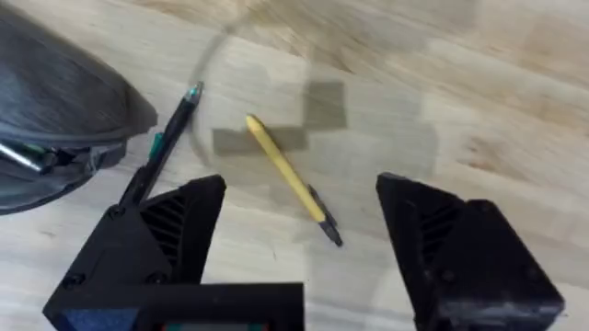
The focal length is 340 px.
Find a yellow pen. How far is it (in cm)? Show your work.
Pixel: (306, 192)
Edges: (249, 115), (341, 242)
Size in pixels = sqrt((341 - 249)^2 + (242 - 115)^2) = 157 px
Physical size: about 14.4 cm
Depth = focal length * physical size / size in pixels = 340 * 14.4 / 157 = 31.2 cm
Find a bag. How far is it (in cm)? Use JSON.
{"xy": [70, 105], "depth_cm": 20.5}
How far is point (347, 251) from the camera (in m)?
0.33
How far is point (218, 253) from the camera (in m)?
0.32
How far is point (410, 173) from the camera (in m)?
0.30
